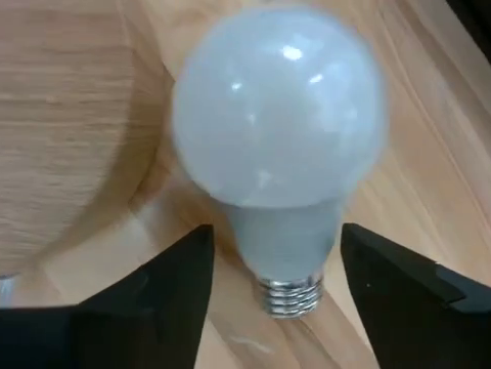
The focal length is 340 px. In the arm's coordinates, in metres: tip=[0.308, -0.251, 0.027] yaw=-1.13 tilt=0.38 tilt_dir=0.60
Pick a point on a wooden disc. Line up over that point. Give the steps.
Wooden disc: pixel (24, 133)
Where the gripper would land: (287, 241)
Offset right in the image ≈ -0.084 m
Offset up in the image ≈ 0.034 m
Image right, in the arm's axes = (cos(yaw), sin(yaw)) = (cos(-1.13), sin(-1.13)) = (0.427, -0.904)
Image up, in the arm's axes = (-sin(yaw), cos(yaw)) = (0.904, 0.427)
Move = offset right * image right + offset up * image up = -0.084 * (0.427, -0.904) + 0.034 * (0.904, 0.427) = (-0.005, 0.090) m
Goal = tip + move = (0.308, -0.251) + (-0.005, 0.090) = (0.303, -0.161) m
Distance to move = sqrt((-0.005)^2 + 0.090^2) = 0.090 m
Lined up already (within 0.02 m)? 0.090 >= 0.02, so no
